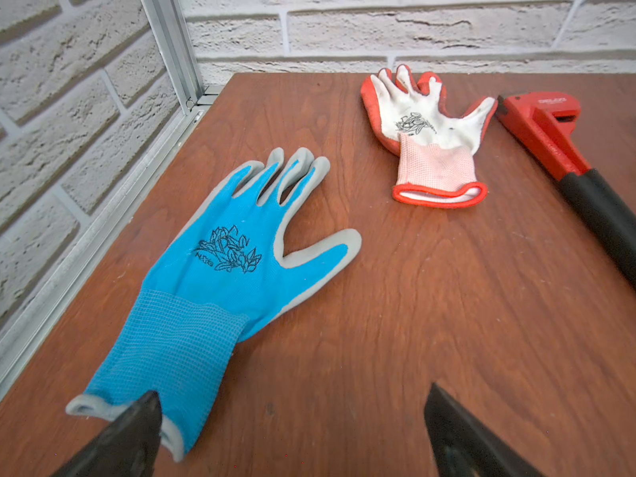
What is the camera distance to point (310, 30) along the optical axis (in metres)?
0.382

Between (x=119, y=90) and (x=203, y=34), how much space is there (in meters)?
0.177

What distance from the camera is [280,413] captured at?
13.7 centimetres

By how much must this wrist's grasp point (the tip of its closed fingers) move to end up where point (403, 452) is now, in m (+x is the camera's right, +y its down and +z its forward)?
(0.048, 0.041, 0.035)

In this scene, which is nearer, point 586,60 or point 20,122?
point 20,122

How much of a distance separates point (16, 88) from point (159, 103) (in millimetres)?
168

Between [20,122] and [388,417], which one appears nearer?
[388,417]

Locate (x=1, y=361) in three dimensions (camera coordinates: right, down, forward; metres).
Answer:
(-0.240, 0.087, 0.180)

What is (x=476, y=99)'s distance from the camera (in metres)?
0.327

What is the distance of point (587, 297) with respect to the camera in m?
0.177

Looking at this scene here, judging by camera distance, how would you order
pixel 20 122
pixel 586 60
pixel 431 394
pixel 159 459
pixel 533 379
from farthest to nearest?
pixel 586 60 > pixel 20 122 > pixel 533 379 > pixel 159 459 > pixel 431 394

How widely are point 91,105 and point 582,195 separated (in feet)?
1.429

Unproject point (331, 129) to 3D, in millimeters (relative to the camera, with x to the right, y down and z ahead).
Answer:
(14, -112, 302)

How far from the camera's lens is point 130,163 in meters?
0.304

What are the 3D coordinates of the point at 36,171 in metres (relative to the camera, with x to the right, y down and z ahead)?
(-0.238, -0.054, 0.208)

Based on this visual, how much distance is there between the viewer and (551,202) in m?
0.226

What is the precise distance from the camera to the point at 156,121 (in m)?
0.344

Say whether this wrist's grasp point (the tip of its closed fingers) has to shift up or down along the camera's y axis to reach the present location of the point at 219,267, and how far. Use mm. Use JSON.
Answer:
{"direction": "up", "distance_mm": 35}

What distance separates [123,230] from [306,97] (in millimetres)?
260

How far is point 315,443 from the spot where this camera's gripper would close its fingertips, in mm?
55

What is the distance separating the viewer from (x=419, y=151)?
0.779 feet

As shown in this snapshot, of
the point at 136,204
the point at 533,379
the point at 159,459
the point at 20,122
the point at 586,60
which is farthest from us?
the point at 586,60

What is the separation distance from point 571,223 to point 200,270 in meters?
0.268

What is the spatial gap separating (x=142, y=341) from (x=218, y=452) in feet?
0.238

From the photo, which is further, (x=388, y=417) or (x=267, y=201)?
(x=267, y=201)

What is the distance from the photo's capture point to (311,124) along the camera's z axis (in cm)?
31.1

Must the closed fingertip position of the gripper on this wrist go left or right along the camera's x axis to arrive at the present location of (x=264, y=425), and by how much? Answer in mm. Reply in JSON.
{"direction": "left", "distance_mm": 19}
